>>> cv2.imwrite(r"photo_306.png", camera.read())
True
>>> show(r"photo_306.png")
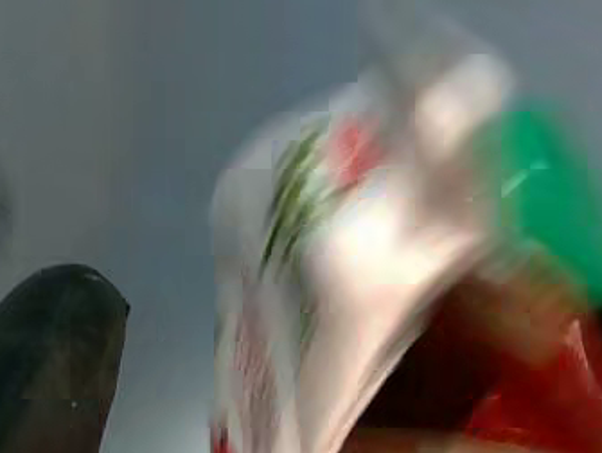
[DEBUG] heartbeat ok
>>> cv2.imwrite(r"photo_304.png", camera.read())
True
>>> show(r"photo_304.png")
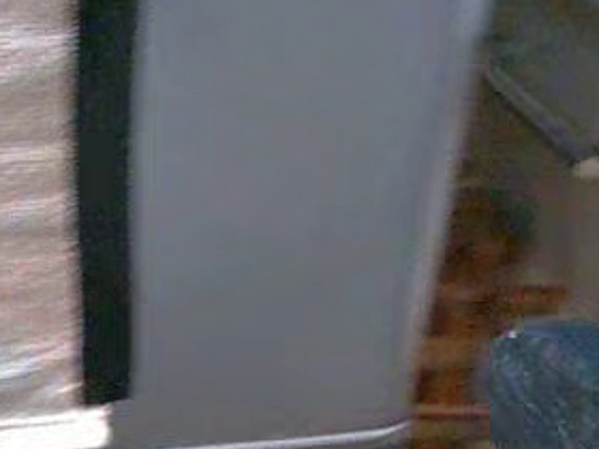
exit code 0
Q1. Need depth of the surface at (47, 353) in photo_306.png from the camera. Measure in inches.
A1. 2.9 in.

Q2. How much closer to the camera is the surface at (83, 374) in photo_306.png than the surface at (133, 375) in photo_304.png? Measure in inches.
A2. 6.5 in.

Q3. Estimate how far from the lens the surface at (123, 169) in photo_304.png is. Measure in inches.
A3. 8.4 in.

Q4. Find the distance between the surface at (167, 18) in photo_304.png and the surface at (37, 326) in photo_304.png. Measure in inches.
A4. 3.5 in.

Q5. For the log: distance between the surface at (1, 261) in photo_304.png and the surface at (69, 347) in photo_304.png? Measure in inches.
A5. 1.3 in.

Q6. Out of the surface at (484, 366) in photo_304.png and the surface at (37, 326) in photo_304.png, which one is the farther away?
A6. The surface at (37, 326) in photo_304.png.

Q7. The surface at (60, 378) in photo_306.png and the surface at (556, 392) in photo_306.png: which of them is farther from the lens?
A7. The surface at (556, 392) in photo_306.png.

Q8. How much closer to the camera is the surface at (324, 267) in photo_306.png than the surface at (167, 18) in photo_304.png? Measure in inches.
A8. 4.8 in.

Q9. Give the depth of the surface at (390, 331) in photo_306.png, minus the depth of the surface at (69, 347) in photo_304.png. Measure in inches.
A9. -6.1 in.

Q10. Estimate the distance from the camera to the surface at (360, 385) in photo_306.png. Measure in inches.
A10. 3.1 in.

